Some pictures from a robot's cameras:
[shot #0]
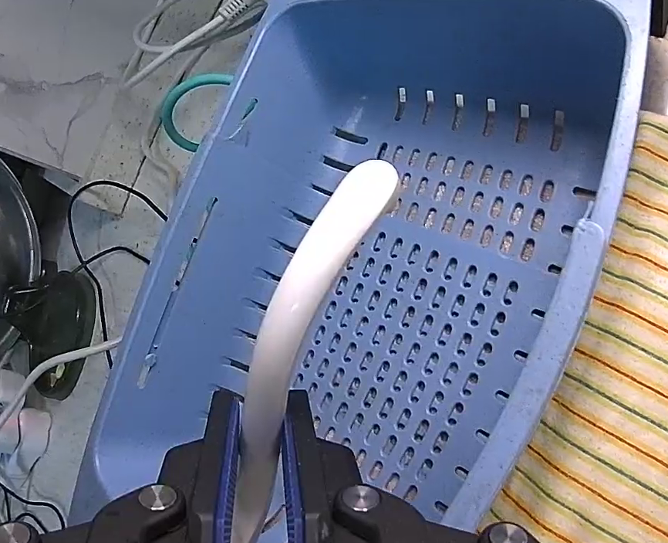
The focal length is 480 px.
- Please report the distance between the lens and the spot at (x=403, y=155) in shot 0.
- 239 mm
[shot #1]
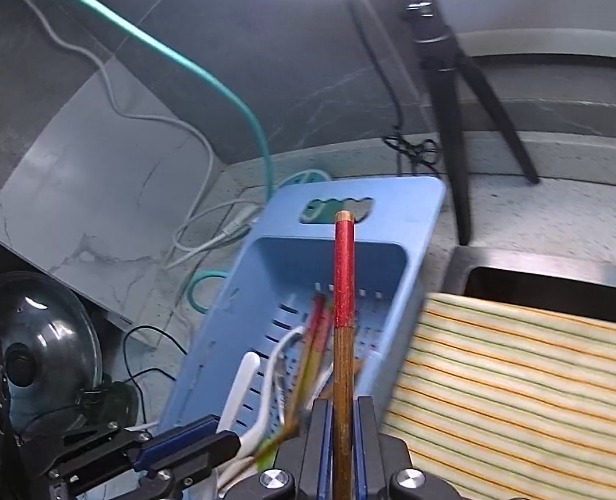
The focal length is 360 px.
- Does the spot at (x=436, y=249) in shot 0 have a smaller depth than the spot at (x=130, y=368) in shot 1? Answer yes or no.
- yes
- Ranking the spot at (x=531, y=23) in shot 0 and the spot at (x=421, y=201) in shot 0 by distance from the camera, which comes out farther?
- the spot at (x=421, y=201) in shot 0
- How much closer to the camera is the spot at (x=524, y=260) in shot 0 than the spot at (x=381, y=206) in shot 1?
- 76 mm
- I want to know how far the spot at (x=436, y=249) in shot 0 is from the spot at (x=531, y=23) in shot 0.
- 109 mm
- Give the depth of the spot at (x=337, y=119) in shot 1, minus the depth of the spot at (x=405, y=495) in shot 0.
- 203 mm
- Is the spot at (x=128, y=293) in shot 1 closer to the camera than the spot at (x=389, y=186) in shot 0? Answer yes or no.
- no
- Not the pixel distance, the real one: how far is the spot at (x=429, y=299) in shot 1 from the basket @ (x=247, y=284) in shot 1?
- 172 mm
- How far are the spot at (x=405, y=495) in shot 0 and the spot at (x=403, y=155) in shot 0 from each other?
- 163 mm
